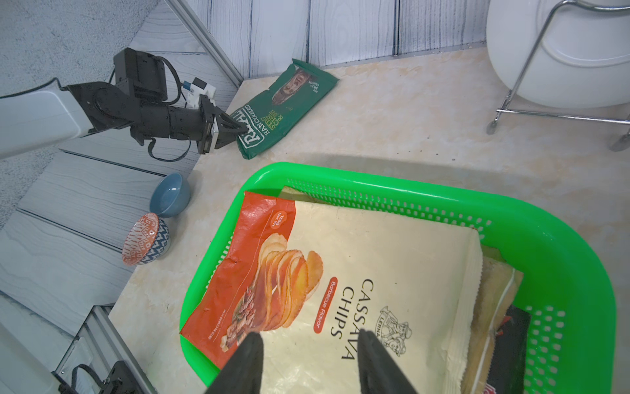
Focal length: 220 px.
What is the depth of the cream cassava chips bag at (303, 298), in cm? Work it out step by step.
True size ≈ 29.4 cm
Edges: (208, 285), (470, 323)
Size in the image = √((470 − 208)² + (323 − 285)²) = 265 px
Depth = focal length × true size ÷ size in the image = 220 × 29.4 ÷ 265 = 24.4 cm
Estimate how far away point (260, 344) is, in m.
0.089
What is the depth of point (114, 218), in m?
0.545
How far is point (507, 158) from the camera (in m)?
0.279
